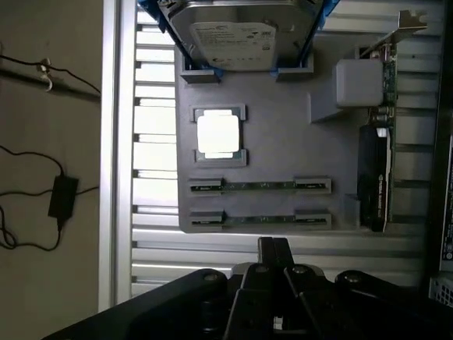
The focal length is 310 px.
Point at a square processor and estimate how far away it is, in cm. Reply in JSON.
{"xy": [218, 134], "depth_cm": 31.1}
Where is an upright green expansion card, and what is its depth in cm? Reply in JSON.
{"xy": [377, 164], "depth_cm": 25.4}
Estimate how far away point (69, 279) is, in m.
1.214
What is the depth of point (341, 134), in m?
0.322
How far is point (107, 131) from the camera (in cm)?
33.4
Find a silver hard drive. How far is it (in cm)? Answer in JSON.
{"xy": [234, 39], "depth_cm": 22.8}
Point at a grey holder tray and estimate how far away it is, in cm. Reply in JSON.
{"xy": [257, 121], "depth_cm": 32.2}
